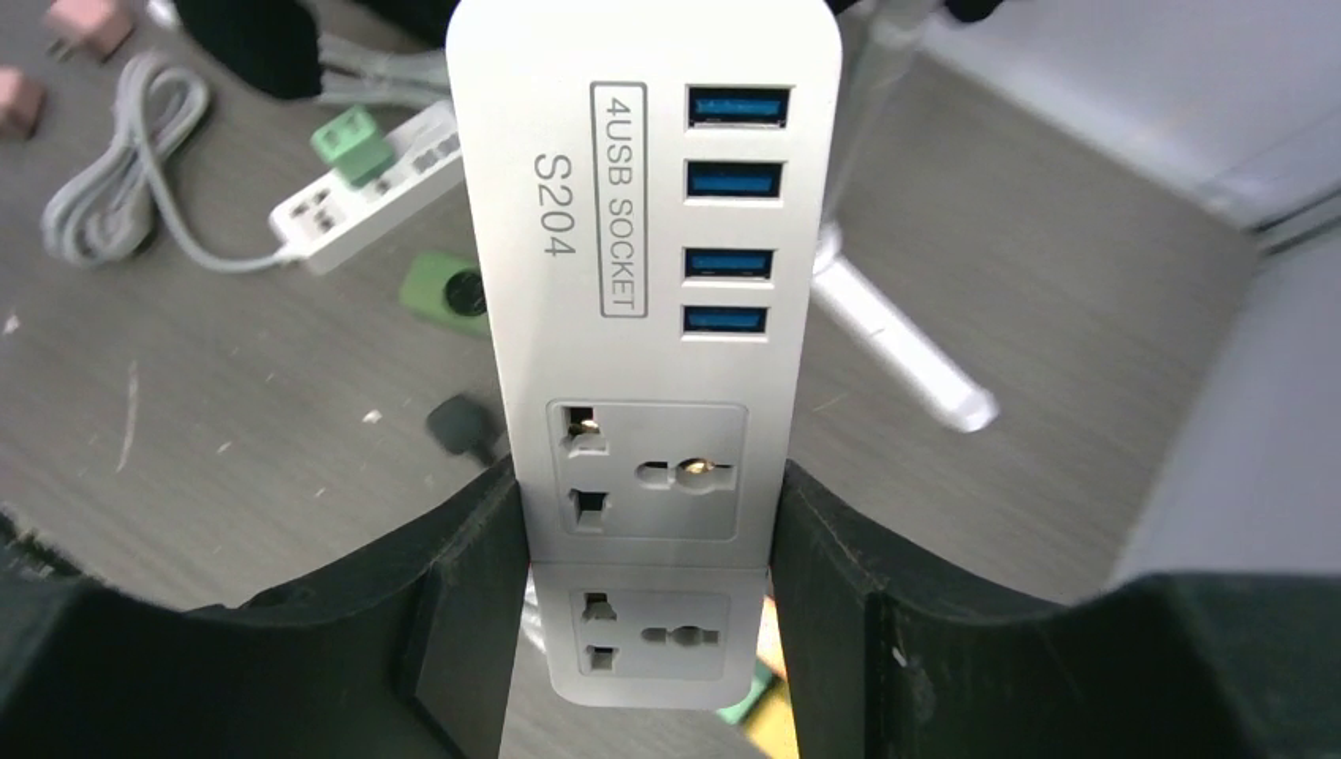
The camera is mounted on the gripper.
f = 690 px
Prompt: Viewed from the camera, which direction does the white power strip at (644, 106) move if it trades places with the green plug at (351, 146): right or left?
Response: left

Prompt: To hold on to the green plug for as long as possible while panning, which way should the camera go, right or left?
Response: left

Prompt: Would it be a mistake to say the white power strip is farther from the camera than the green plug?
Response: yes

Prompt: Moving the green plug and the white power strip only sideways so that one eclipses the other as seen from the camera, which gets eclipsed, the white power strip or the green plug?
Response: the green plug

